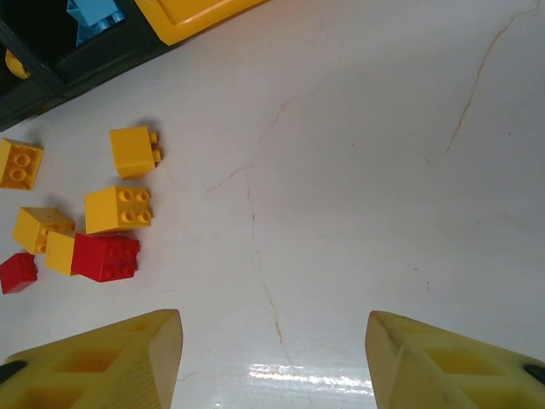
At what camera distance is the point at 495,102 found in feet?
0.55

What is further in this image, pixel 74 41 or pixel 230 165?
pixel 74 41

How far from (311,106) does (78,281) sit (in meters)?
0.27

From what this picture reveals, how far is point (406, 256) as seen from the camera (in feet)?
0.60

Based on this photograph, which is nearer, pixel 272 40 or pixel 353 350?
pixel 353 350

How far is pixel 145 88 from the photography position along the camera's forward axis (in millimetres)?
288

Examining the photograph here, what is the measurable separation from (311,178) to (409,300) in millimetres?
89

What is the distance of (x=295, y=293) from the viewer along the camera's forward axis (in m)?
0.21

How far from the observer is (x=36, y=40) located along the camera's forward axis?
0.27 metres

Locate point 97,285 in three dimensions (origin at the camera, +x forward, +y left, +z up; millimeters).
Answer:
(304, 158, -73)

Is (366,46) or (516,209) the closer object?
(516,209)

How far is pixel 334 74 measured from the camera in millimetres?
209

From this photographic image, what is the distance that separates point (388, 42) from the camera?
19.4 centimetres

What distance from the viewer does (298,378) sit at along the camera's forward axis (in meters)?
0.21

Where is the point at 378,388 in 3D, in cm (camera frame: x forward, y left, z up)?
(8.5, -2.7, -4.7)

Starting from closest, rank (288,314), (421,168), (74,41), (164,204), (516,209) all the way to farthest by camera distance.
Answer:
(516,209) → (421,168) → (288,314) → (164,204) → (74,41)

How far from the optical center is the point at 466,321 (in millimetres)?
170

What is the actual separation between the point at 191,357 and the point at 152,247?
91mm

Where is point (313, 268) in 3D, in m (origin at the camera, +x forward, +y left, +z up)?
(0.209, -0.025, -0.039)

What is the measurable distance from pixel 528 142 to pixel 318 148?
0.11m

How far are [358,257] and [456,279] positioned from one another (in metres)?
0.05

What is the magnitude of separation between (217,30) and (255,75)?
53mm

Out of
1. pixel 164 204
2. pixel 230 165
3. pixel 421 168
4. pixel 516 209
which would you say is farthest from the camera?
pixel 164 204
